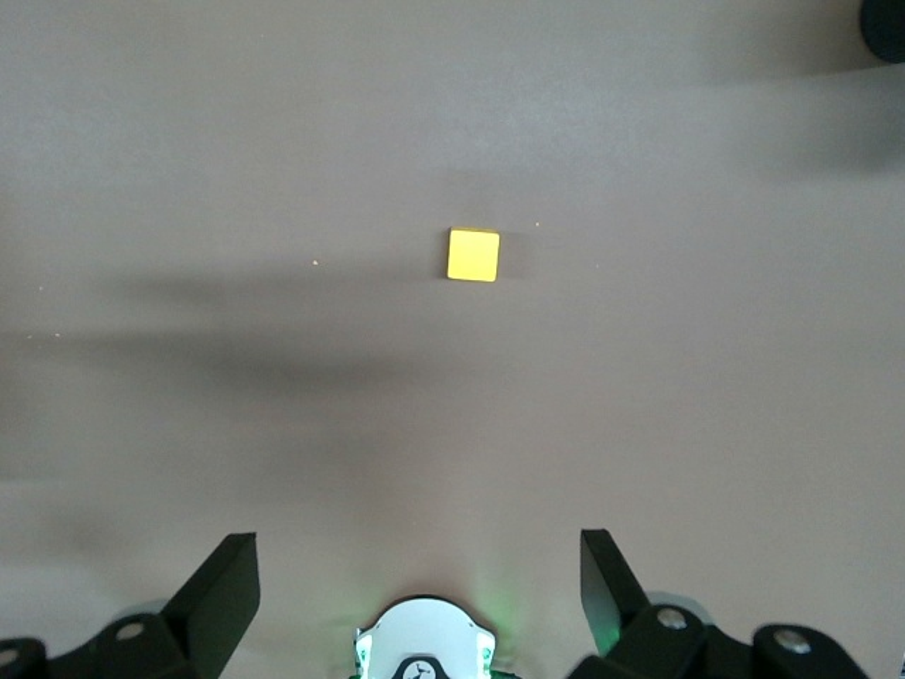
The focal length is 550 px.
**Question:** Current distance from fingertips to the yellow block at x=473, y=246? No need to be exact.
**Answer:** about 0.43m

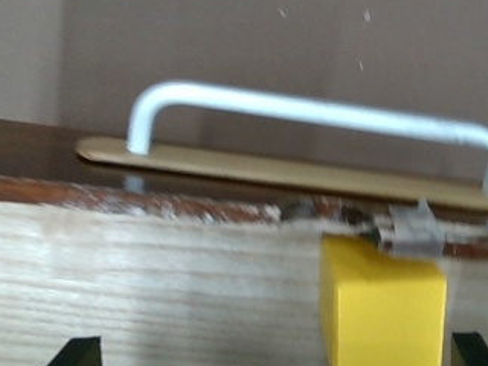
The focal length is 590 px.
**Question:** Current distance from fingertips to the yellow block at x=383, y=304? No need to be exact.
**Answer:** about 0.09m

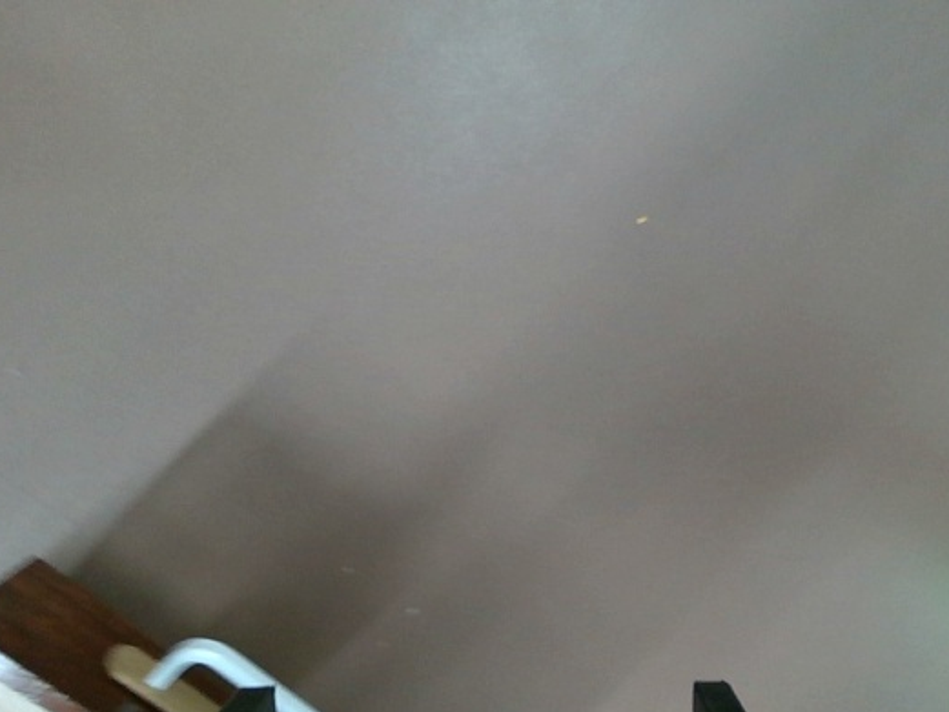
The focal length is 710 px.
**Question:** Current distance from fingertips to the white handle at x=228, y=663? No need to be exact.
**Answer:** about 0.22m

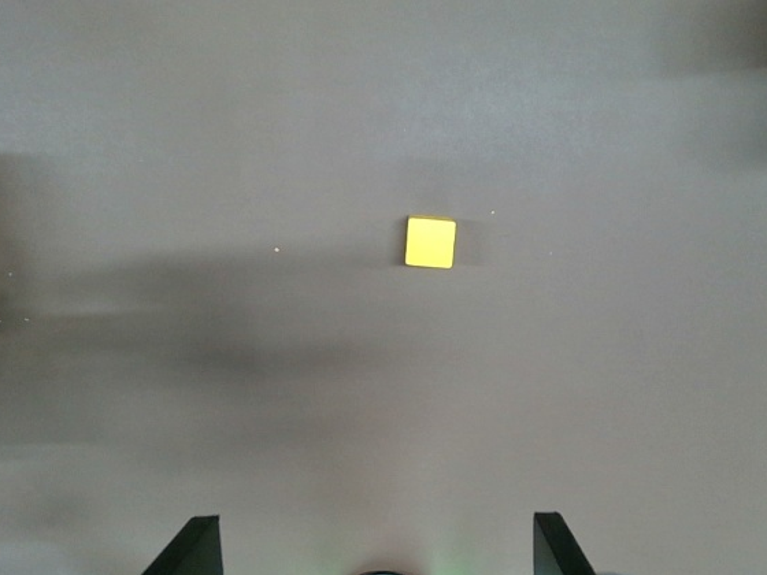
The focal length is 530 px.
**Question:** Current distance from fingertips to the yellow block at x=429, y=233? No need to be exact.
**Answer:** about 0.43m

